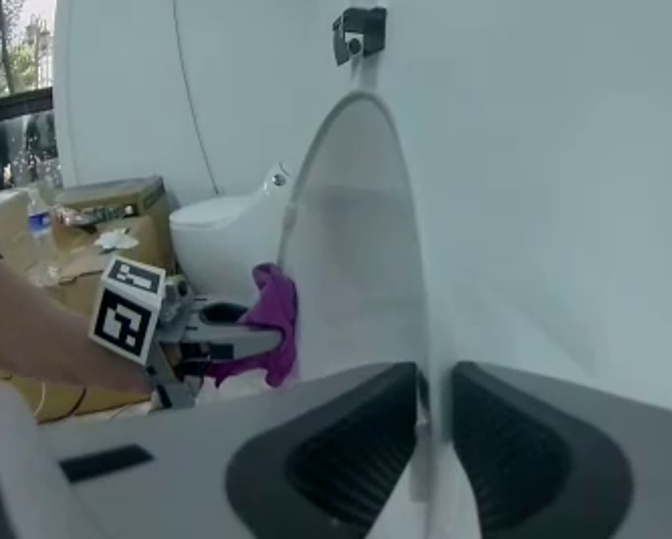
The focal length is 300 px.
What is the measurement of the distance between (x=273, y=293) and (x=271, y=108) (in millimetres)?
1656

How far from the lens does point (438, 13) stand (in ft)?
1.401

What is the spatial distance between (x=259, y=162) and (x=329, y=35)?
897 mm

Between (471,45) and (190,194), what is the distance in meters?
1.787

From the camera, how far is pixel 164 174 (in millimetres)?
1713

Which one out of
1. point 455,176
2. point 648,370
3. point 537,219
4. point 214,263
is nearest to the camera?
point 648,370

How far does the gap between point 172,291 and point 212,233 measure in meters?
1.008

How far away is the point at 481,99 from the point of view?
1.264 feet

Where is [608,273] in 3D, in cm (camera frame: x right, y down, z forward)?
(29.6, 1.7, 25.2)

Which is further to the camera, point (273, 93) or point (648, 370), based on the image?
point (273, 93)

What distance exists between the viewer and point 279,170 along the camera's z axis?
1.245m

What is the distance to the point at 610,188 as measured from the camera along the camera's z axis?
8.87 inches

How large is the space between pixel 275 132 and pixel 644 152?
182.8 cm

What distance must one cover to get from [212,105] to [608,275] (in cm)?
192.9

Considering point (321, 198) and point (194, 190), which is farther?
point (194, 190)

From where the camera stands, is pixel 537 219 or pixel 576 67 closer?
pixel 576 67

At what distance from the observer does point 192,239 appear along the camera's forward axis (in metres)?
1.306

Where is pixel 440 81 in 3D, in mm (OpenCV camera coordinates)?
(181, -351, 475)

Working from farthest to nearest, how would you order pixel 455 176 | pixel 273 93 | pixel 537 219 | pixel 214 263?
1. pixel 273 93
2. pixel 214 263
3. pixel 455 176
4. pixel 537 219

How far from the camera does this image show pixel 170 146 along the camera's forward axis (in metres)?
1.652

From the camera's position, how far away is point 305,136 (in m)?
1.575

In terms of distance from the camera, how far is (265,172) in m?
1.822

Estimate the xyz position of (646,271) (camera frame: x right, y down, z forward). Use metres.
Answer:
(0.305, 0.016, 0.205)
